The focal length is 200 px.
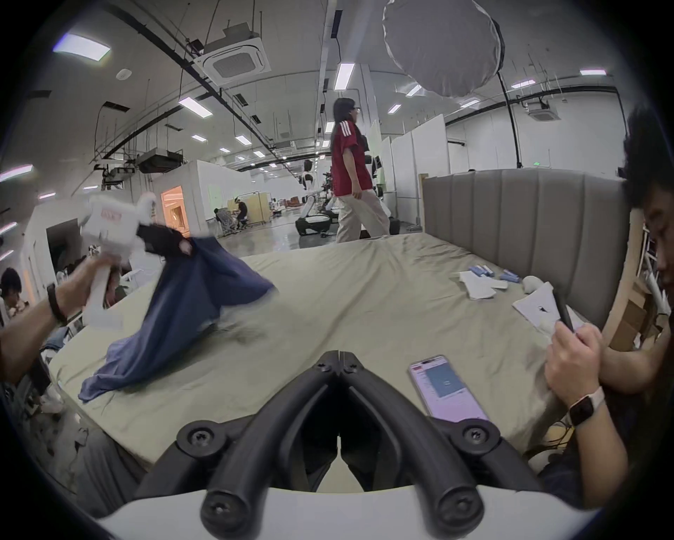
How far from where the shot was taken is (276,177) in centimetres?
758.4

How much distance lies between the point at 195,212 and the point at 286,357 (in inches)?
313.52

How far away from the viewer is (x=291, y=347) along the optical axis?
391 millimetres

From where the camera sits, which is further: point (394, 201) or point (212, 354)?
point (394, 201)

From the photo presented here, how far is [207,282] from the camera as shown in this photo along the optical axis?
39.2cm

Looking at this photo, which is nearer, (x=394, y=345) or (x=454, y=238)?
(x=394, y=345)

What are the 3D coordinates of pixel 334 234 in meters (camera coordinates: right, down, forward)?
(-0.054, -0.689, 3.837)

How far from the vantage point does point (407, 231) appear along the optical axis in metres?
3.303

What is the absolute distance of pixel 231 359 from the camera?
0.357 meters

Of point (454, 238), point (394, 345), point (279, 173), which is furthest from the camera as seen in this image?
point (279, 173)

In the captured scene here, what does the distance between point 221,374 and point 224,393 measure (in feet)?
0.173

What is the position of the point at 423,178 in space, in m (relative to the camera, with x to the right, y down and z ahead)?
(0.531, -0.561, 1.074)

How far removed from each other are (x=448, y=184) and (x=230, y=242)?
588.3 centimetres

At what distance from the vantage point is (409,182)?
133.53 inches

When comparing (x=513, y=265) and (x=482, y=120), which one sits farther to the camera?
(x=482, y=120)

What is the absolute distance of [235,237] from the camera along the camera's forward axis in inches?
235.83

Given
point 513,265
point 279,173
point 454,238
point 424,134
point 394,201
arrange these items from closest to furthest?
point 513,265, point 454,238, point 424,134, point 394,201, point 279,173

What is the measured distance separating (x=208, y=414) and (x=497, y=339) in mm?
554

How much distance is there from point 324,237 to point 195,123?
7.550 m

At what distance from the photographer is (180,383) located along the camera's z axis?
0.923 ft

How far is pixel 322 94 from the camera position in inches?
206.72

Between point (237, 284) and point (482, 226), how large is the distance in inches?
33.67

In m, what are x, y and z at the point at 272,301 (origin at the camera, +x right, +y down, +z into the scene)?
(-0.200, 0.098, 0.592)
